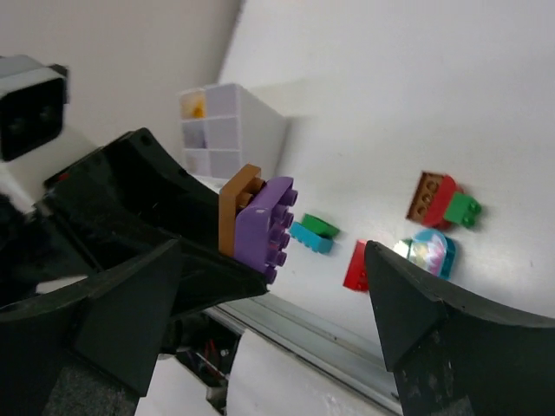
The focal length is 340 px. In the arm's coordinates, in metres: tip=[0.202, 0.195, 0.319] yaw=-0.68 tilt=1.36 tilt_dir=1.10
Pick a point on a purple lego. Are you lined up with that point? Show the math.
Purple lego: pixel (268, 228)
Spot straight below the gripper: (478, 308)
Error right in the image: about -0.015 m
Error up in the image: about 0.016 m
Image right, in the arm's axes = (cos(yaw), sin(yaw)) = (cos(-0.68), sin(-0.68)) = (0.778, -0.629)
Image up, in the arm's axes = (-sin(yaw), cos(yaw)) = (0.629, 0.778)
Move = error right * image right + error up * image up = -0.015 * (0.778, -0.629) + 0.016 * (0.629, 0.778) = (-0.002, 0.022) m
Goal = tip + move = (0.202, 0.195) + (-0.002, 0.022) = (0.200, 0.217) m
Length of the move = sqrt((-0.002)^2 + 0.022^2) = 0.022 m
Lined up (within 0.02 m)? 0.022 >= 0.02, so no
